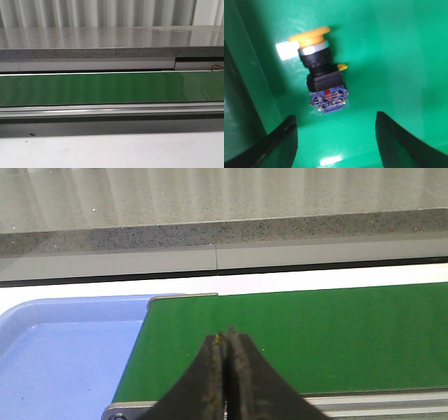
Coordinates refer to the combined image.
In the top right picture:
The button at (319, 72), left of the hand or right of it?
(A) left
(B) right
A
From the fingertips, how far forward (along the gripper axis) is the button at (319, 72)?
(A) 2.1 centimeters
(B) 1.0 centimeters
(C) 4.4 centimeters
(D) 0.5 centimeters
C
